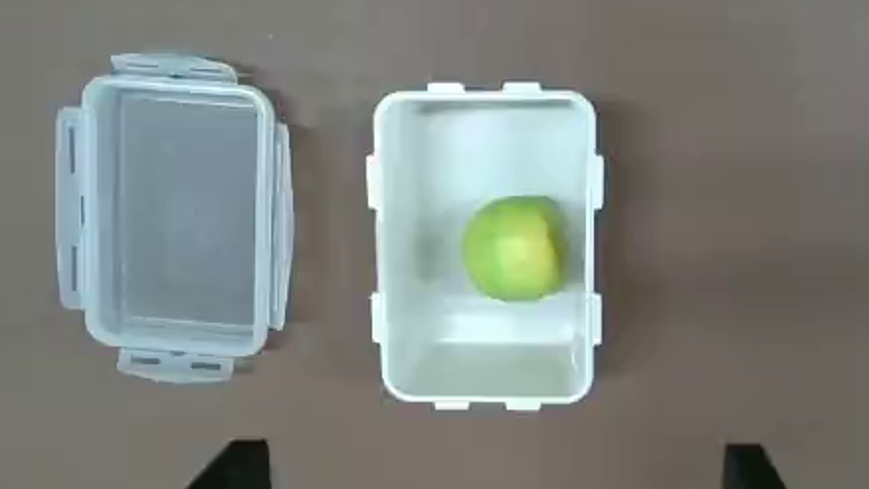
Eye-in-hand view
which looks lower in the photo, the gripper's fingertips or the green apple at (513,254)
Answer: the gripper's fingertips
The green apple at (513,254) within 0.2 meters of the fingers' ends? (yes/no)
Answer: no
